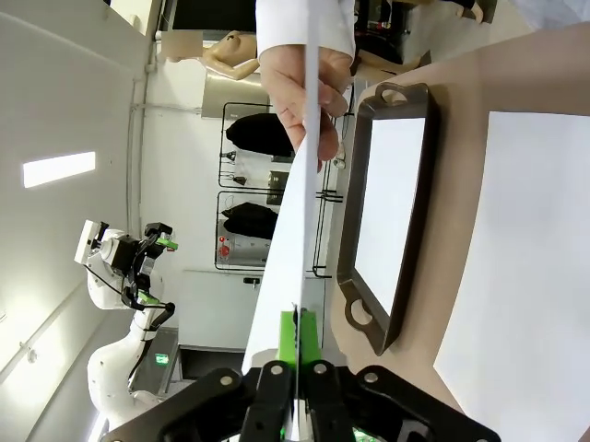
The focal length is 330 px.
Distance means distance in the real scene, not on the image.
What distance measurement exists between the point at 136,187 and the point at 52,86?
2112mm

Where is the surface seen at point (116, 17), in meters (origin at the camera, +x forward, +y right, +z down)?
(2.602, -1.898, -2.255)

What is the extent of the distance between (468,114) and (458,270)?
0.17m

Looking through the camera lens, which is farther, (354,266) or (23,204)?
(23,204)

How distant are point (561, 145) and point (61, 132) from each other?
10.098ft

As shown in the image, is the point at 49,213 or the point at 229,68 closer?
the point at 229,68

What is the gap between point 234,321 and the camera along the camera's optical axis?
4722 millimetres

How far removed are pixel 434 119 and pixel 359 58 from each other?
1.75m

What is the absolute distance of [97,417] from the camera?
261.3 cm

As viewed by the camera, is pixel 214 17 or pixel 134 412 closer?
pixel 134 412

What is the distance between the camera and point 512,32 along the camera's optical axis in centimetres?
106.4

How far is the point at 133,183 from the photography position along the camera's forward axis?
383.5 cm

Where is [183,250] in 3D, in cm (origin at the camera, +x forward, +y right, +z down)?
(437.7, -155.0, 25.7)

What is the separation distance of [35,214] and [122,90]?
6.457ft

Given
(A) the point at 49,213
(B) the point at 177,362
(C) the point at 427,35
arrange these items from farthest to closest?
(B) the point at 177,362, (A) the point at 49,213, (C) the point at 427,35

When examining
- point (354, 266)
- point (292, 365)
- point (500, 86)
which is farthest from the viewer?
point (354, 266)

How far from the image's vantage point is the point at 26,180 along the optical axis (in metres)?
1.81

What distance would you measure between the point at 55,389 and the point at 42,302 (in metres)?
0.75

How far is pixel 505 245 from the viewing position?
259mm

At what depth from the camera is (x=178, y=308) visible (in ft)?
15.06

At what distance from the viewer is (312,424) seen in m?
0.08

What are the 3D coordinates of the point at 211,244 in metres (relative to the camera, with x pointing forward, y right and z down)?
(4.391, -1.154, 0.166)

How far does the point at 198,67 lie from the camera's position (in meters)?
3.75
